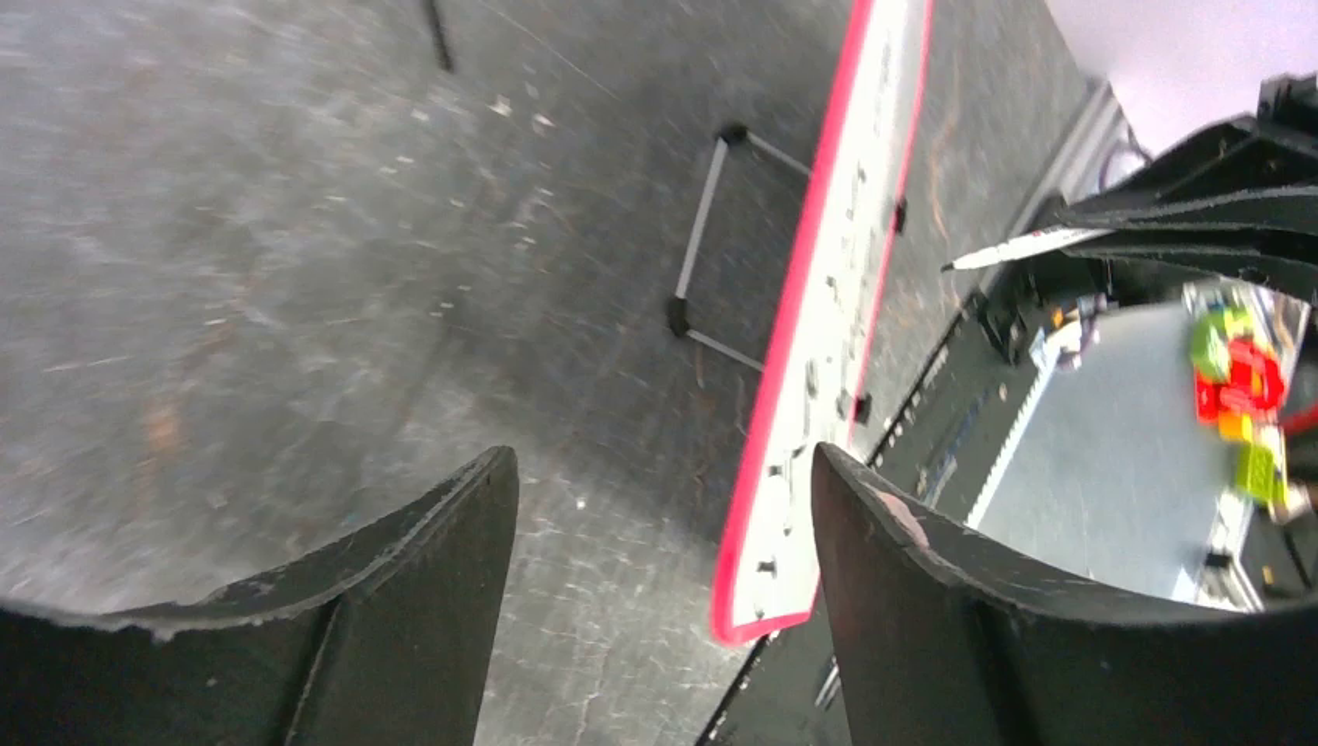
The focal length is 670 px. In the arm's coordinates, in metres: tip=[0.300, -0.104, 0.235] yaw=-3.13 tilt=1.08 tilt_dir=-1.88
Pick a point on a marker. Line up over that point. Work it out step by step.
Marker: pixel (1040, 241)
Where the gripper would land: (444, 455)
Error right in the image ≈ 0.253 m
Error up in the image ≈ 0.103 m
Image right, in the arm's axes = (cos(yaw), sin(yaw)) = (cos(-3.13), sin(-3.13)) = (-1.000, -0.012)
Image up, in the arm's axes = (-sin(yaw), cos(yaw)) = (0.012, -1.000)
Move = error right × image right + error up × image up = 0.253 × (-1.000, -0.012) + 0.103 × (0.012, -1.000) = (-0.252, -0.106) m
Goal = tip + move = (0.300, -0.104) + (-0.252, -0.106) = (0.048, -0.210) m
Length of the move = √((-0.252)² + (-0.106)²) = 0.273 m
Lined up to begin with (within 0.02 m)? 0.273 ≥ 0.02, so no
